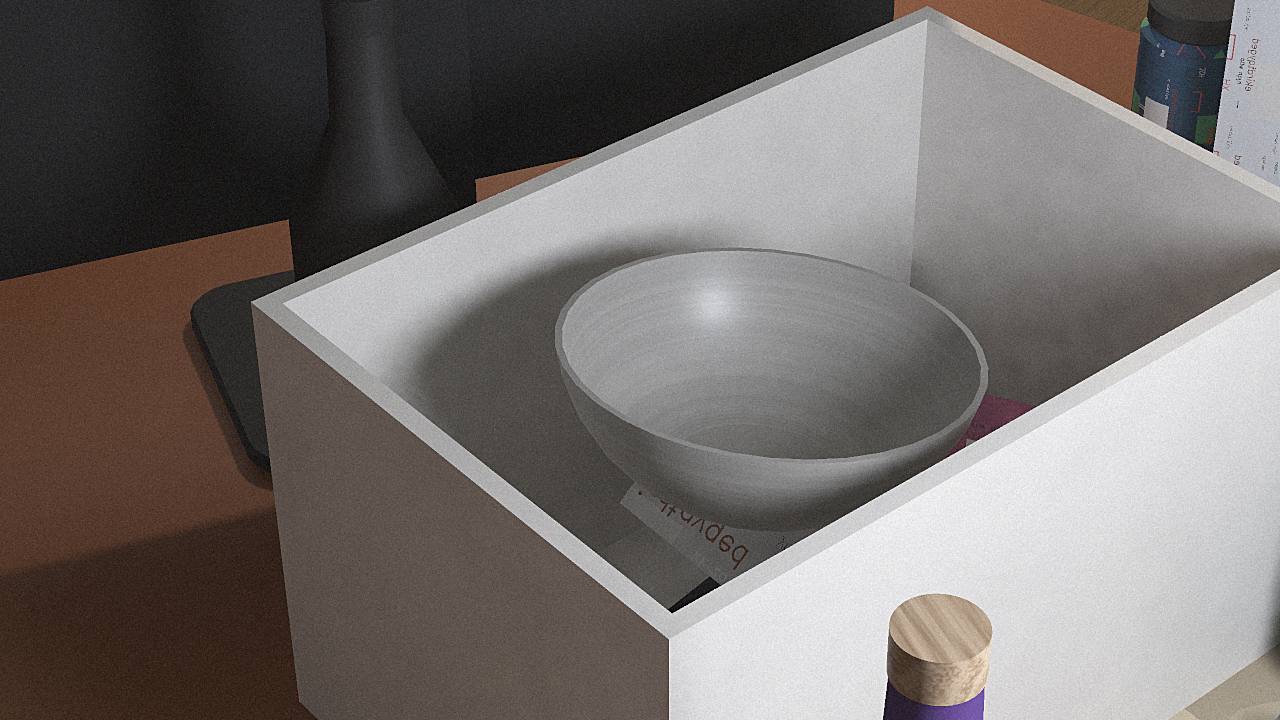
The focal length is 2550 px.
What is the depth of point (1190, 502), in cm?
105.7
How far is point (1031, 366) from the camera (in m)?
1.245
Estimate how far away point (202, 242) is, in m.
1.458
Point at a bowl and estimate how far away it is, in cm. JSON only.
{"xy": [766, 382], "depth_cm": 109.3}
